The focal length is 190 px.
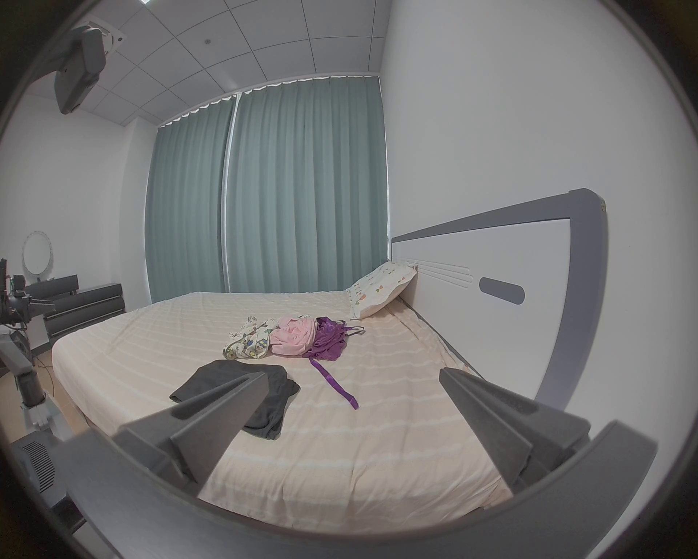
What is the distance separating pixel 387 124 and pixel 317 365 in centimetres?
213.7

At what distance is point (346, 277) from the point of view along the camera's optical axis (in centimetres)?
198.3

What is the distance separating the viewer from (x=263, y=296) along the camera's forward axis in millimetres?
1514

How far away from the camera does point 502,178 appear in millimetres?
331

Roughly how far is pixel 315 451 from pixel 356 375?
0.255 m

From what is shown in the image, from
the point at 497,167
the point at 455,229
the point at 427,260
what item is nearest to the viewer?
the point at 497,167

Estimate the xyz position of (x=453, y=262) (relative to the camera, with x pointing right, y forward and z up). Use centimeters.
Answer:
(35.9, 59.3, 5.9)

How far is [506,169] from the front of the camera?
31.3cm

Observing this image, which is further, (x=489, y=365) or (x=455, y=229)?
(x=455, y=229)

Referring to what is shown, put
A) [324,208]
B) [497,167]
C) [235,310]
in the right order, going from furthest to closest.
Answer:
[324,208] → [235,310] → [497,167]

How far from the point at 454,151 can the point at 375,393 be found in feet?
2.633

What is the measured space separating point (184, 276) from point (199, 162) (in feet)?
4.766

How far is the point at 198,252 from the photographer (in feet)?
6.172

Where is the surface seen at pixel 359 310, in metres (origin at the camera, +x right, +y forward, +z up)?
(0.059, 1.003, -0.162)

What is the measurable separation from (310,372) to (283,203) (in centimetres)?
177.5

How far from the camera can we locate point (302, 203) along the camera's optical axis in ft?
5.996

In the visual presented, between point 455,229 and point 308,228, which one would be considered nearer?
point 455,229

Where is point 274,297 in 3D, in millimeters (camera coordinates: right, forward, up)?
(-595, 1459, -144)

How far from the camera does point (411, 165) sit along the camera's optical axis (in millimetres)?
1015

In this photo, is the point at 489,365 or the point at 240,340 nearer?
the point at 489,365

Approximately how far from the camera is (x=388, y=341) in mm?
726

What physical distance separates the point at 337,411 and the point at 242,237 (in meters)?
2.032

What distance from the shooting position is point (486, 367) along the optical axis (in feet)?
1.274
